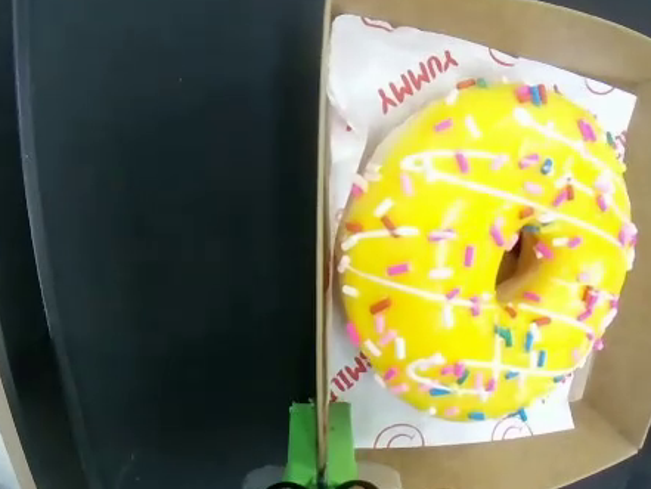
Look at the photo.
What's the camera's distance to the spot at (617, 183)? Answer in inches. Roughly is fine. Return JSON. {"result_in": 5}
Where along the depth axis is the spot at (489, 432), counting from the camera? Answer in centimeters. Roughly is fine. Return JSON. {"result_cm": 17}
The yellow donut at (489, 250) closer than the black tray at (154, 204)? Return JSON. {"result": true}
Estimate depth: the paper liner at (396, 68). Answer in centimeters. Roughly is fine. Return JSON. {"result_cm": 13}
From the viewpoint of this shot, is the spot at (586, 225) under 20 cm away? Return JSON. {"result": true}
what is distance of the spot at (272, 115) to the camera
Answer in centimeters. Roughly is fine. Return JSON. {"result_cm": 14}
